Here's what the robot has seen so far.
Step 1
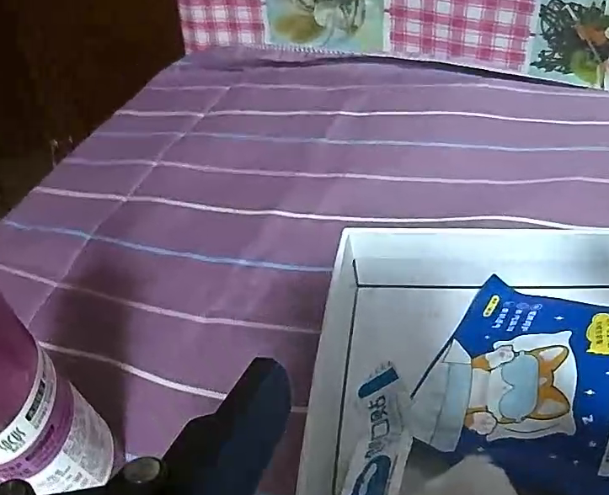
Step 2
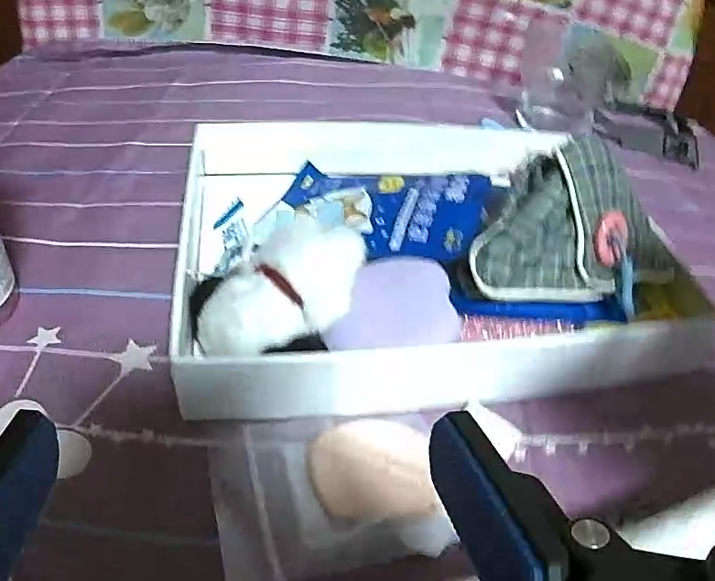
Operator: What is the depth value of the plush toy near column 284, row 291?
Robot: ~22.9 cm
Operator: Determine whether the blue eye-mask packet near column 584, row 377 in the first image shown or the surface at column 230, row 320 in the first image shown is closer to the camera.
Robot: the blue eye-mask packet near column 584, row 377 in the first image shown
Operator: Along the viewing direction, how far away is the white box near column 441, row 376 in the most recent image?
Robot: ~22.5 cm
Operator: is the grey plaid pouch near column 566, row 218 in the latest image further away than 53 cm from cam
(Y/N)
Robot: N
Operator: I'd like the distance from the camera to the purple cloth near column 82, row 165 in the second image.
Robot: ~36.6 cm
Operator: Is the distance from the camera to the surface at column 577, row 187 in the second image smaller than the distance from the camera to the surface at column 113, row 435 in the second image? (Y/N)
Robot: N
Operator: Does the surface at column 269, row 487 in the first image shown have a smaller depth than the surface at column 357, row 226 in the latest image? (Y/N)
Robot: Y
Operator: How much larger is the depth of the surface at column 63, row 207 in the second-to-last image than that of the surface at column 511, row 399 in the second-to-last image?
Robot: ~18.8 cm
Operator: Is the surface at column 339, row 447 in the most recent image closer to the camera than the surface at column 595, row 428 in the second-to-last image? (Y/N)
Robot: N
